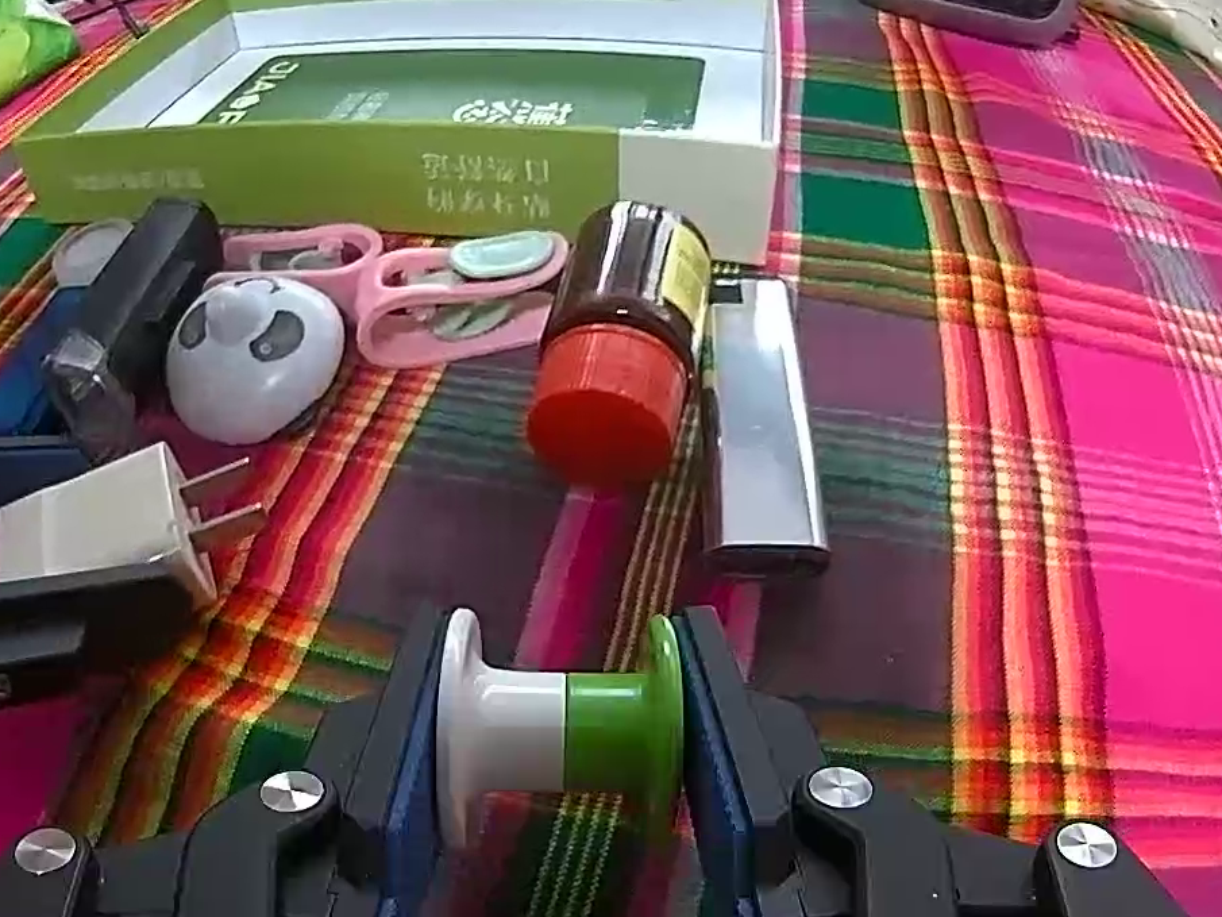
Question: If the red cap @ column 609, row 397 and the white round panda-face gadget @ column 257, row 349 traded places in a tray, with the white round panda-face gadget @ column 257, row 349 moving to where the red cap @ column 609, row 397 is, which way in the image would the white round panda-face gadget @ column 257, row 349 move, left or right?
Options: left | right
Answer: right

Question: Scanning the photo from the right edge inward, does the white round panda-face gadget @ column 257, row 349 show up earlier than the red cap @ column 609, row 397?
Options: yes | no
Answer: no

